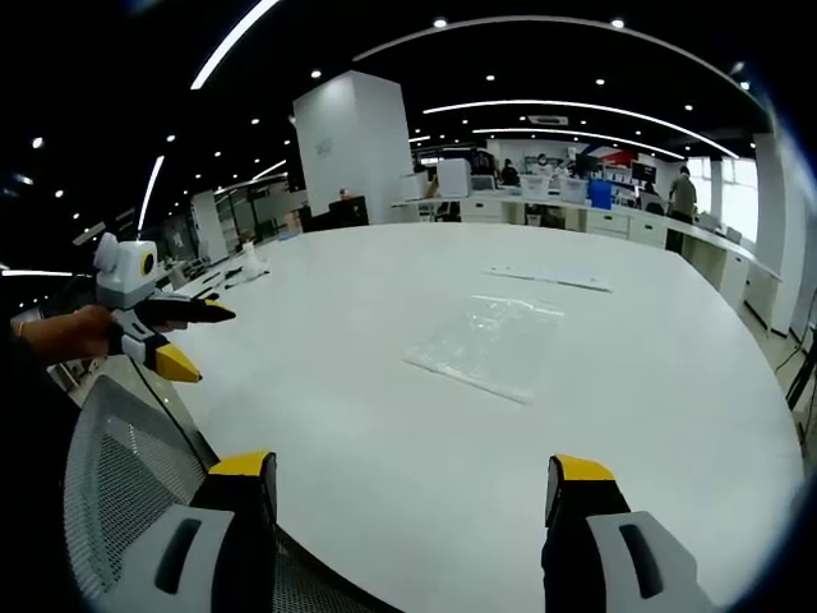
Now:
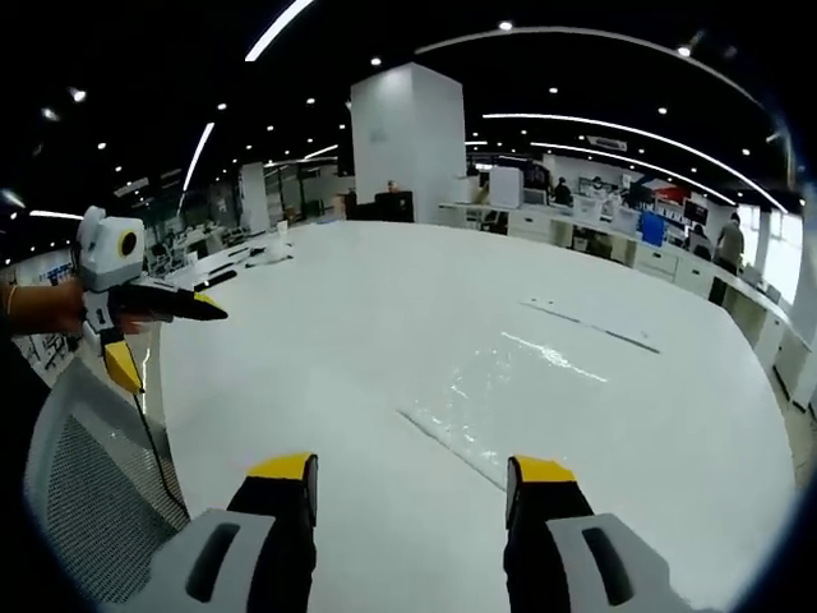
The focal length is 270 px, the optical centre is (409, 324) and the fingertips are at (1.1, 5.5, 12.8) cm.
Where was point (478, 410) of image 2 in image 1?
[465, 349]
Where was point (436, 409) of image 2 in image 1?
[433, 354]
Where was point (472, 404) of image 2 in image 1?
[460, 346]
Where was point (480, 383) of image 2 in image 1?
[462, 332]
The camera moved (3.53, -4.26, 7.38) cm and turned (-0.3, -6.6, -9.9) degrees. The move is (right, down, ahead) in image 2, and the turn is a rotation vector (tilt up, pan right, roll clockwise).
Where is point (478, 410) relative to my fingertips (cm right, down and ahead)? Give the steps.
Same point in image 1: (465, 349)
Lens distortion: too large to triangulate
Depth ~ 26.7 cm
Right of the camera ~ 7.2 cm
Down from the camera ~ 9.0 cm
Offset = (right, down, depth) - fingertips = (7.2, 9.0, 26.7) - (1.1, 5.5, 12.8) = (6.1, 3.5, 13.9) cm
Is that point where the fingertips would close? no
